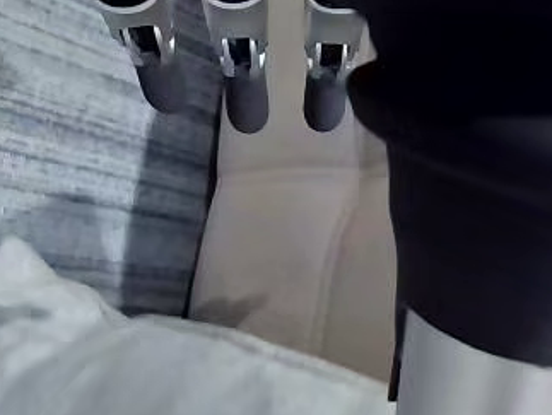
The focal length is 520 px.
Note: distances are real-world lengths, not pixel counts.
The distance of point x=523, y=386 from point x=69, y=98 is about 42cm.
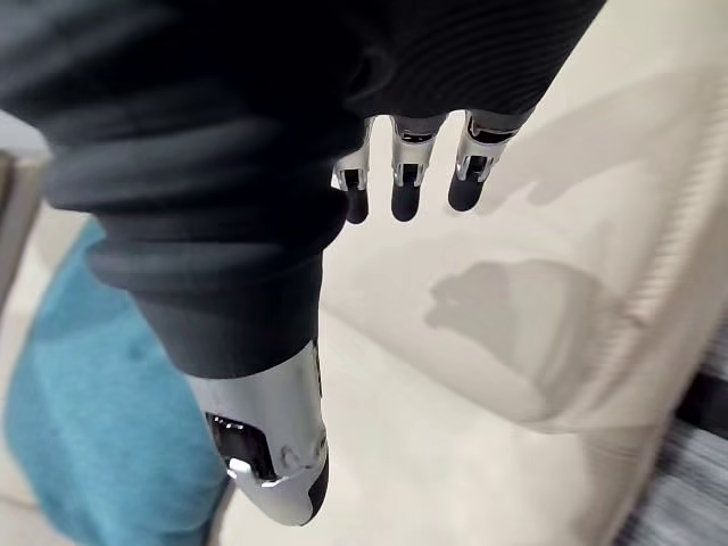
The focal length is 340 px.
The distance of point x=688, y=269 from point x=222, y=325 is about 27cm.
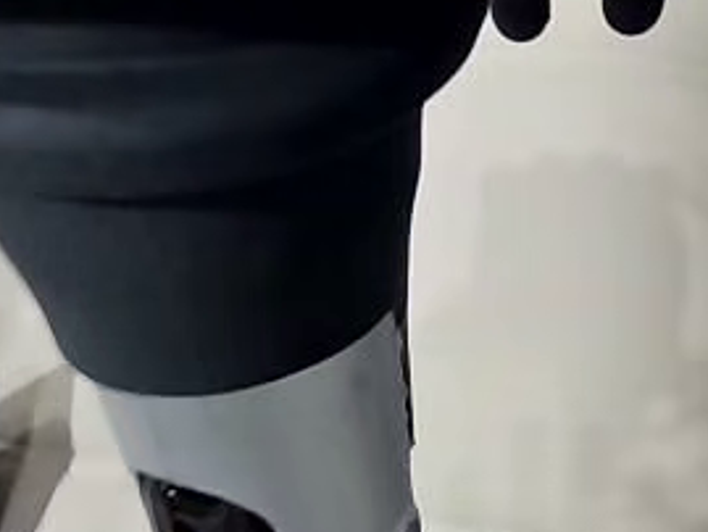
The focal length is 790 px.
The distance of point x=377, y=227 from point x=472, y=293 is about 23cm.
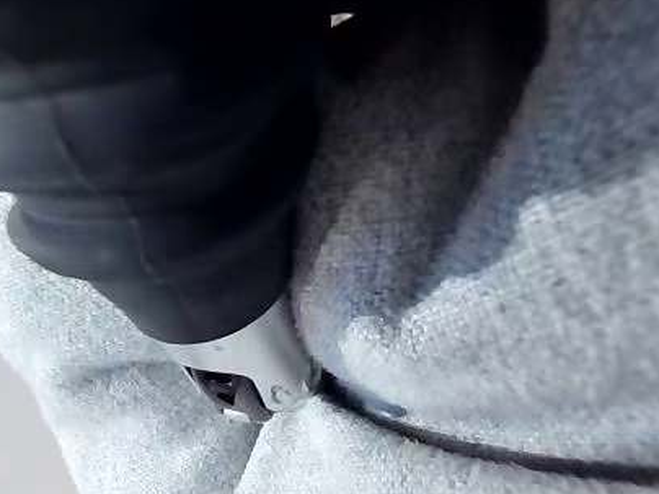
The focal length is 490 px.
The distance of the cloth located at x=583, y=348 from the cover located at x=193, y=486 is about 10cm.
